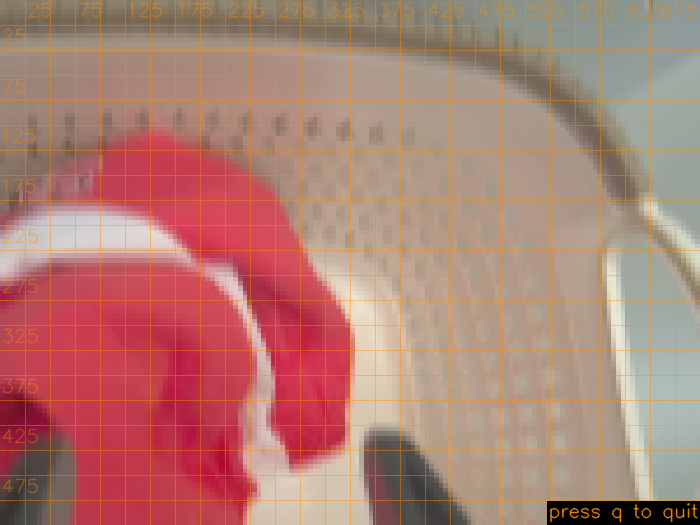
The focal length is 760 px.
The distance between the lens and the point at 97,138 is 0.224 metres.
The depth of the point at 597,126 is 0.219 metres.
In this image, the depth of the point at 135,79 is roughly 0.209 metres.
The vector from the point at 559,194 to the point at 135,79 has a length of 0.125 metres.
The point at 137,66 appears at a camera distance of 0.205 metres.
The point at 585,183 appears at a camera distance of 0.223 metres.
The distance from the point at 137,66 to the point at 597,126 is 0.126 metres.
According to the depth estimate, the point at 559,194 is 0.230 metres from the camera.
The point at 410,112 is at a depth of 0.242 metres.
